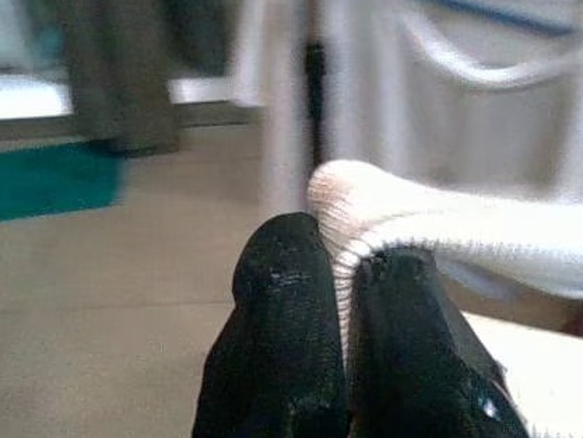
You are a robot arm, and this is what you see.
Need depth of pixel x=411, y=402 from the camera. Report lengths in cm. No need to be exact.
6cm, roughly.
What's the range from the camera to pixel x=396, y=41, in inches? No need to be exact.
20in.
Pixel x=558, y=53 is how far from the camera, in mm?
Its depth is about 437mm.
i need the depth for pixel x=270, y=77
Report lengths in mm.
572mm.
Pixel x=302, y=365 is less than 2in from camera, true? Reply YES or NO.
NO
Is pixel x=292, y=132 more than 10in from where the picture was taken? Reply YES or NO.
YES
